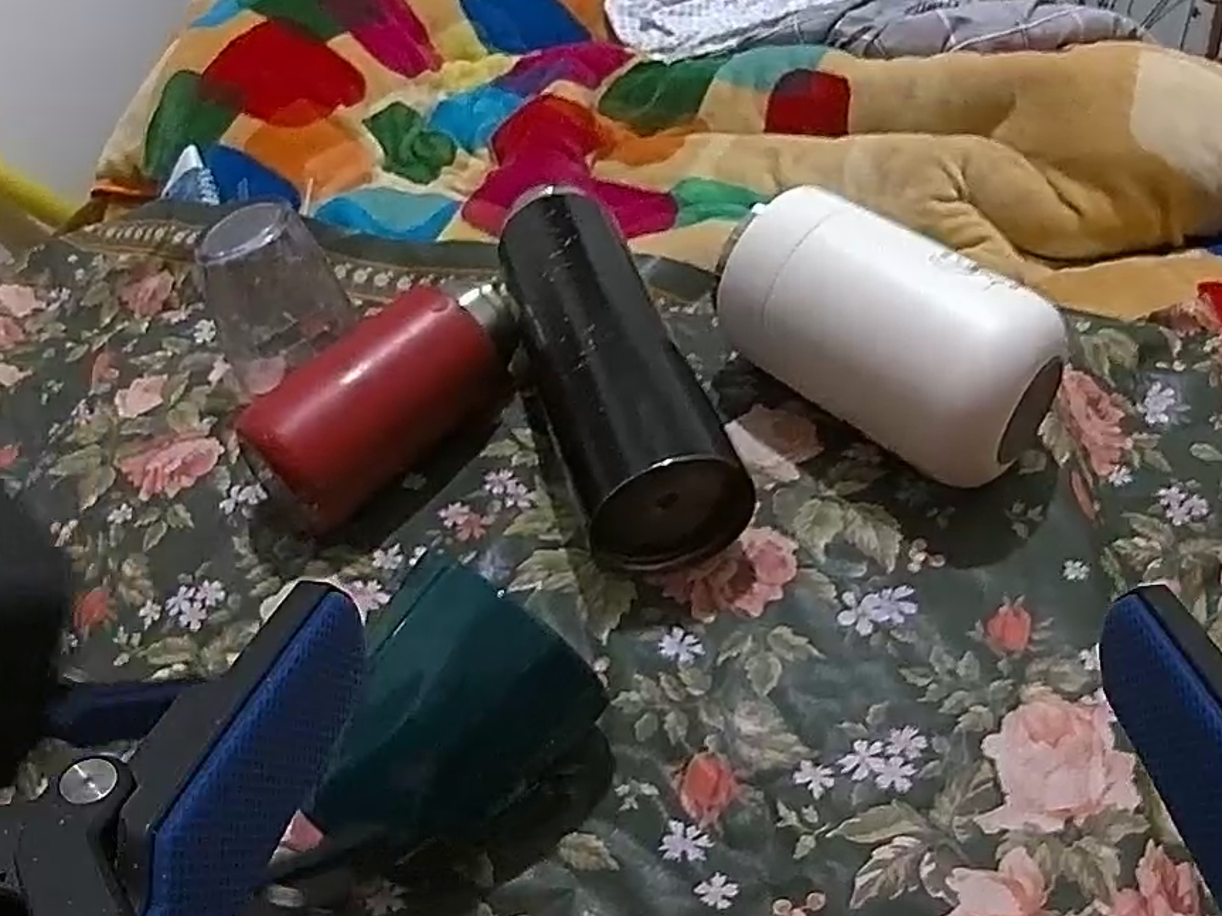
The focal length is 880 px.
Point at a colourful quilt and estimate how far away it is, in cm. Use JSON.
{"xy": [385, 94], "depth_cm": 82.0}
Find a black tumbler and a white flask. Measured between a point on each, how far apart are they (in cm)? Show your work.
Black tumbler: at (661, 484), depth ≈ 28.5 cm
White flask: at (881, 324), depth ≈ 31.9 cm
Offset in the image plane ≈ 9.5 cm
Depth offset = 31.9 - 28.5 = 3.4 cm
Straight-line distance = sqrt(offset in the image plane^2 + depth offset^2) = sqrt(9.5^2 + 3.4^2) = 10.1 cm
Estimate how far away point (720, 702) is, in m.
0.27
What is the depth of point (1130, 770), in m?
0.24
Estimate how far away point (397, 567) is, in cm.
31.4
